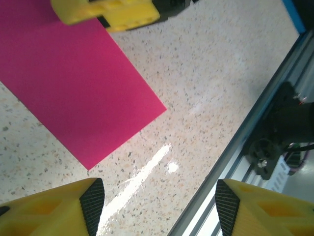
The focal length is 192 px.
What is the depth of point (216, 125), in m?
0.273
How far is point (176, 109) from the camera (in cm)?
24.2
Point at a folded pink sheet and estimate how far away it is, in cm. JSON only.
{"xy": [73, 88], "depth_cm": 14.1}
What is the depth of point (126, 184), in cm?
19.8
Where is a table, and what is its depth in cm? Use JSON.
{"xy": [210, 74], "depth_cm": 28.0}
